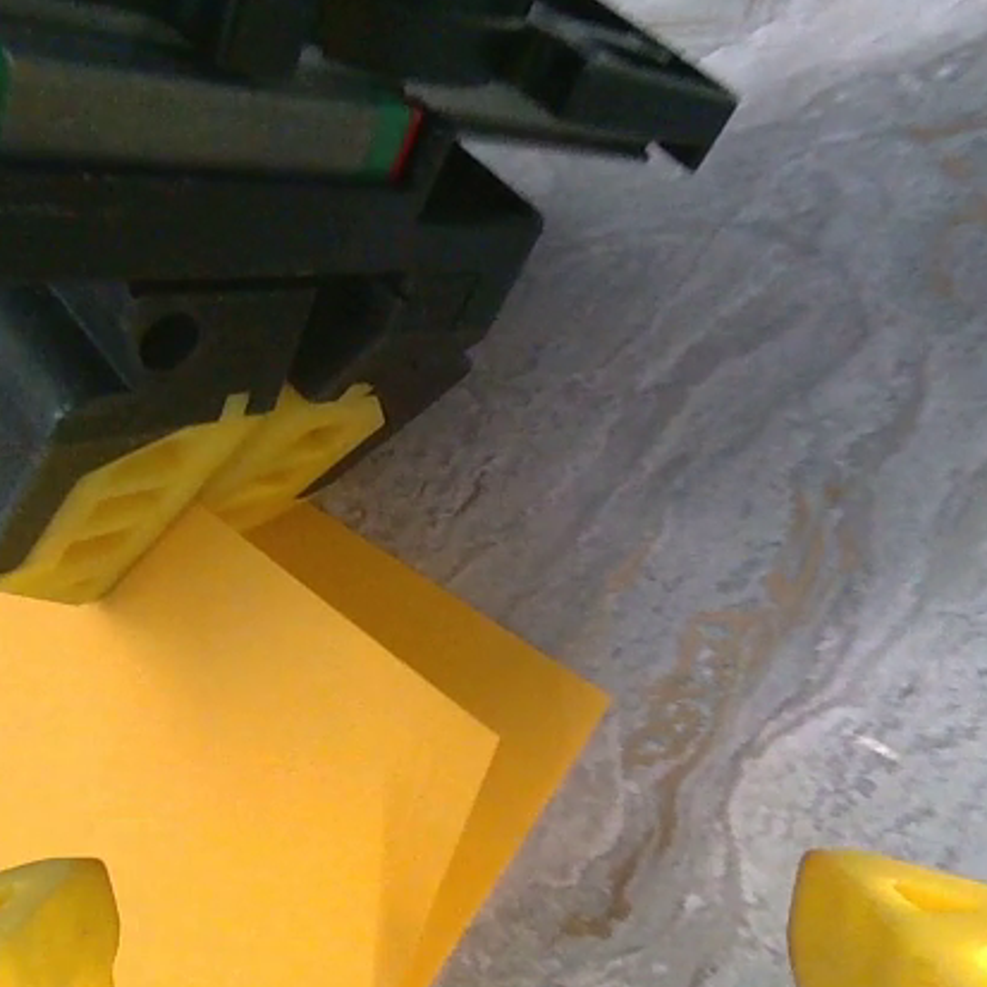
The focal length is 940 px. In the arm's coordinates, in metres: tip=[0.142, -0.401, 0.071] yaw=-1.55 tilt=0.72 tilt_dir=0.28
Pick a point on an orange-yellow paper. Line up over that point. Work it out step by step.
Orange-yellow paper: at (271, 770)
Going straight down, the gripper lands at: (522, 867)
Gap right in the picture ≈ -0.029 m
Gap up in the picture ≈ 0.014 m
Picture right, in the arm's axes = (cos(yaw), sin(yaw)) = (cos(-1.55), sin(-1.55)) = (0.021, -1.000)
Picture up, in the arm's axes = (-sin(yaw), cos(yaw)) = (1.000, 0.021)
Move = gap right × picture right + gap up × picture up = -0.029 × (0.021, -1.000) + 0.014 × (1.000, 0.021) = (0.013, 0.029) m
Goal = tip + move = (0.142, -0.401) + (0.013, 0.029) = (0.155, -0.372) m
Distance to move = √(0.013² + 0.029²) = 0.032 m
Already lined up (within 0.02 m)? 0.032 ≥ 0.02, so no
